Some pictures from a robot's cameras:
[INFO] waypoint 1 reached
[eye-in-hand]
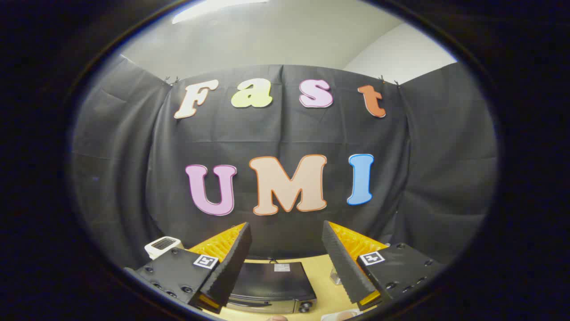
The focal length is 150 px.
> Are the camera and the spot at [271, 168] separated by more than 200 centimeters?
no
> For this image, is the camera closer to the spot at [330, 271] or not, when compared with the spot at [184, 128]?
yes
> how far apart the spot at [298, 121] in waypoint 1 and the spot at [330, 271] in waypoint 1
84.6 centimeters
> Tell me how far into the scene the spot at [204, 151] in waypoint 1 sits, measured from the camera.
64.7 centimeters
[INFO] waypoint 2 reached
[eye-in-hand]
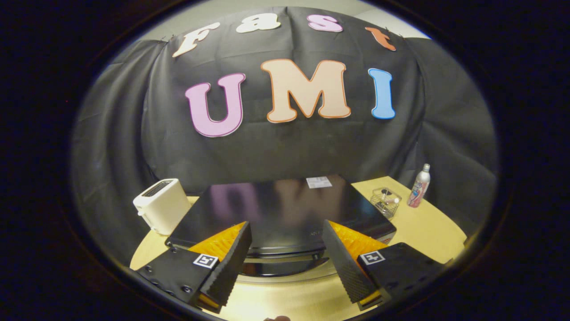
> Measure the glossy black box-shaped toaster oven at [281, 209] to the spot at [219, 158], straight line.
48.0 centimeters
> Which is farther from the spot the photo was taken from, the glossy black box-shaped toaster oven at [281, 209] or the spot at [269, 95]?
the spot at [269, 95]
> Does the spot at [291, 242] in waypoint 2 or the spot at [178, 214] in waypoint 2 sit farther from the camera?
the spot at [178, 214] in waypoint 2
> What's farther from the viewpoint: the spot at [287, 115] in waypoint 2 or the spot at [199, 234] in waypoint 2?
the spot at [287, 115] in waypoint 2
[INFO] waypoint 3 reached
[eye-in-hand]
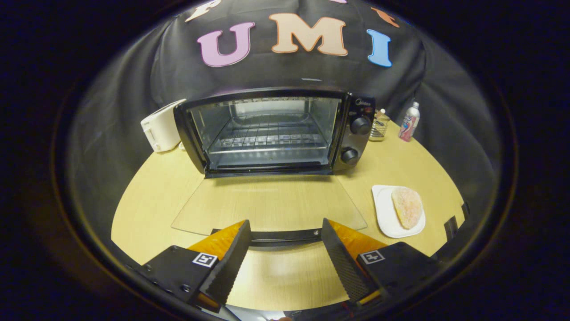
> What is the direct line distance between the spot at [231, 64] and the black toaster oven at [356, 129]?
65.1 centimeters
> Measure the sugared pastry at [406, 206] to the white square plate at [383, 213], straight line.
7.1 centimeters
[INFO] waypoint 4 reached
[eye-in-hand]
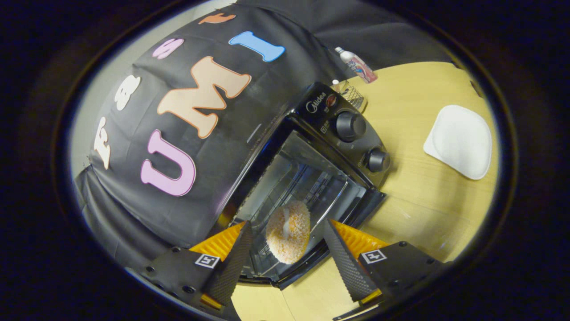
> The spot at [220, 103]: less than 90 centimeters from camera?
yes
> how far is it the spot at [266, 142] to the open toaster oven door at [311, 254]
20.3 centimeters
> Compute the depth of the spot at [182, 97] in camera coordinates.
42.6 centimeters
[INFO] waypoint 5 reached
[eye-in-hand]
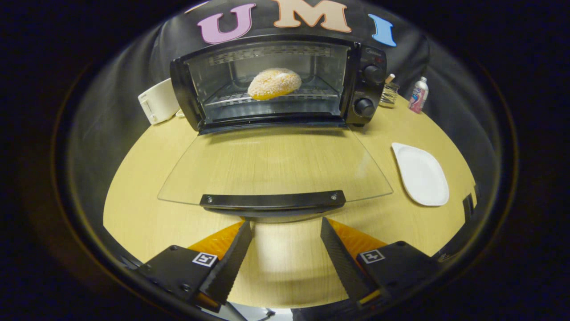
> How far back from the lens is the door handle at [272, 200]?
12.2 centimeters
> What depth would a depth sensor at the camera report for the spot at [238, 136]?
25.4 centimeters
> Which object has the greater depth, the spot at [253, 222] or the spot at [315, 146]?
the spot at [315, 146]
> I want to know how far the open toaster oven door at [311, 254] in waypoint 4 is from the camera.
19.0 centimeters
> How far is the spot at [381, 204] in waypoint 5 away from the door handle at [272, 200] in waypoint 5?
14.4 centimeters
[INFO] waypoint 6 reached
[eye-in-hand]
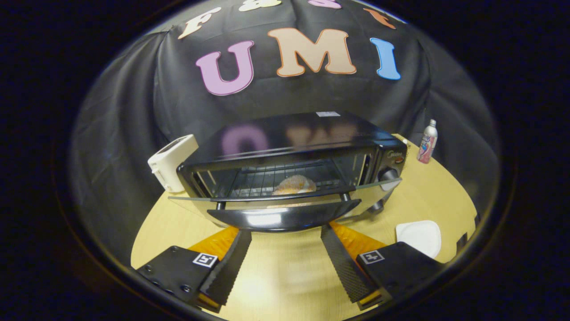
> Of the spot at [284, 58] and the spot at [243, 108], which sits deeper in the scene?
the spot at [243, 108]
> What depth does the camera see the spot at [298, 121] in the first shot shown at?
68.0 centimeters
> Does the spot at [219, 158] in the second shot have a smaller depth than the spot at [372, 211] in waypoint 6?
no
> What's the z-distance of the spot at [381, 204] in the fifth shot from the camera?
15.9 centimeters
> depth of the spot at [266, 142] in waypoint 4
12.5 centimeters
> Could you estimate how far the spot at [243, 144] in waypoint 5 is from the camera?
23.8 centimeters
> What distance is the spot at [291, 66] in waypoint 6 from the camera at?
46.3 centimeters
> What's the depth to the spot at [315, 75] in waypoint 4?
60.5 centimeters
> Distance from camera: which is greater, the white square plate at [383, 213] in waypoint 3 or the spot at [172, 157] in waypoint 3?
the spot at [172, 157] in waypoint 3
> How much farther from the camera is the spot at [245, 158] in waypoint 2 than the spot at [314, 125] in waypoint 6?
36.4 centimeters
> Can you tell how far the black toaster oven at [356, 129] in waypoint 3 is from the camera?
22.1 centimeters
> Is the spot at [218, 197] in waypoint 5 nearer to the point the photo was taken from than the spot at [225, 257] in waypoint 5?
no
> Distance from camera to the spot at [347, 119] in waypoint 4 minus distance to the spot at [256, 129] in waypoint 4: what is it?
-46.4 centimeters
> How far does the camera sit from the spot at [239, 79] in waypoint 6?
50.2 centimeters
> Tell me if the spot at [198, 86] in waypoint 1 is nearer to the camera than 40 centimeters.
no
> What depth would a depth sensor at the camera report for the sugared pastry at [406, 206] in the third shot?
22.2 centimeters
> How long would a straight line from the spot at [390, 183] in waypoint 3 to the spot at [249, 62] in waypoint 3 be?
74.7 centimeters
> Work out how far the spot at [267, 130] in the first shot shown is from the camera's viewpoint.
67.0 centimeters
